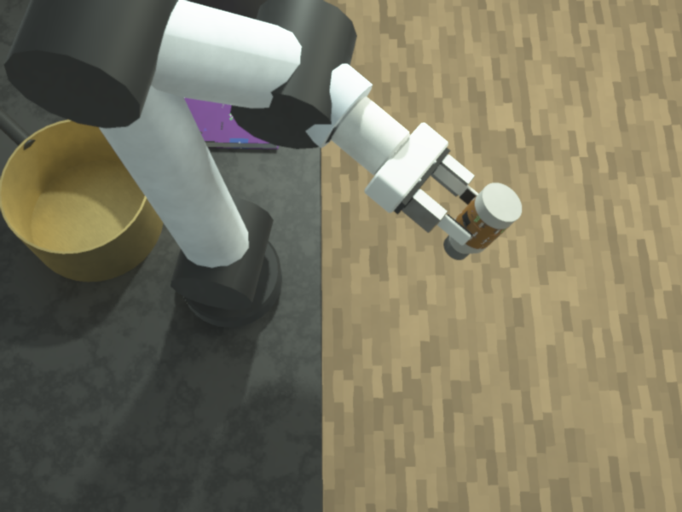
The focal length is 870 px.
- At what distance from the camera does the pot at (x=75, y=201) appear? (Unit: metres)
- About 1.27 meters.
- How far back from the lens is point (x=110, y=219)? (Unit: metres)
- About 1.26 meters.
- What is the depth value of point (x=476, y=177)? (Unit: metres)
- About 2.07 meters.
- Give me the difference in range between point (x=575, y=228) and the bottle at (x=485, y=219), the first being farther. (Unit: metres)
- About 1.17 meters.
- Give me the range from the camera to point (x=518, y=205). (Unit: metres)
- About 0.86 meters.
